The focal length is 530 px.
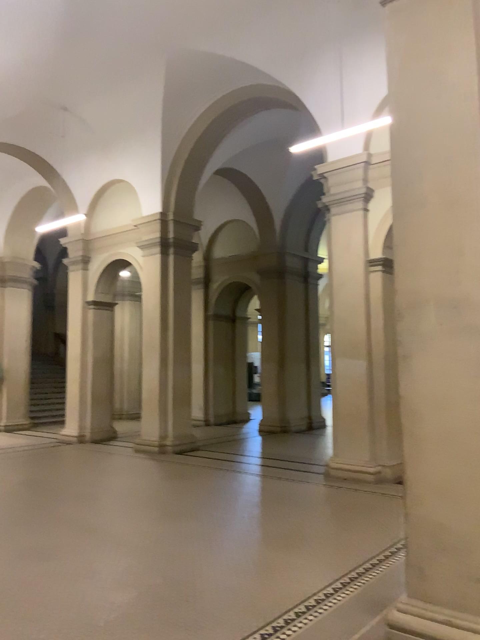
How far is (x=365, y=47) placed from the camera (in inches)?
136

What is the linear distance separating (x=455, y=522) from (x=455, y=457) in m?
0.35

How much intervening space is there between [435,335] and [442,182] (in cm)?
89

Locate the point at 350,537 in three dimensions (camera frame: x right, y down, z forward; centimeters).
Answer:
(101, 204, 483)

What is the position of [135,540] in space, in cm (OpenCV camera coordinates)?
(-94, 205, 481)

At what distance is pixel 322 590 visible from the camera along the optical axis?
12.5ft

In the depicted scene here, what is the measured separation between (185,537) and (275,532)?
33.1 inches

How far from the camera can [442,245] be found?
3.08m

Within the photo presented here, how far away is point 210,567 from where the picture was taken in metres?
4.23

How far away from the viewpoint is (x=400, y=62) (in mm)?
3326

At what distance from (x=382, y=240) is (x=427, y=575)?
1972 millimetres

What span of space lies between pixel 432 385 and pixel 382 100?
1806 mm

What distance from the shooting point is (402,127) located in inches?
129

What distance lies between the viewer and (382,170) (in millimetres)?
3344

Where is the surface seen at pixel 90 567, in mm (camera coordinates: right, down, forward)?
(-1186, 2026, 4238)

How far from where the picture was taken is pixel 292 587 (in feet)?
12.6

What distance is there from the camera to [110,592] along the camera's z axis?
12.5 ft
